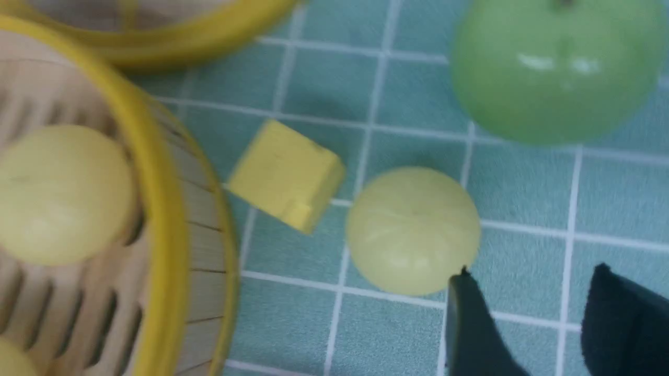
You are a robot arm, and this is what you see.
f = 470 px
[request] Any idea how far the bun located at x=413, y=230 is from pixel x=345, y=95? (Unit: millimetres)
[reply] 87 mm
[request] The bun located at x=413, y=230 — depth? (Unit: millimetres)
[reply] 178 mm
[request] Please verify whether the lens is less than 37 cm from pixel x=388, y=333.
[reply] yes
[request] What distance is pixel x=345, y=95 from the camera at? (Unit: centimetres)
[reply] 23.3 cm
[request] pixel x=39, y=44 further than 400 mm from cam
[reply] no
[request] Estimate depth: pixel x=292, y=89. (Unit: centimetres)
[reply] 23.8 cm
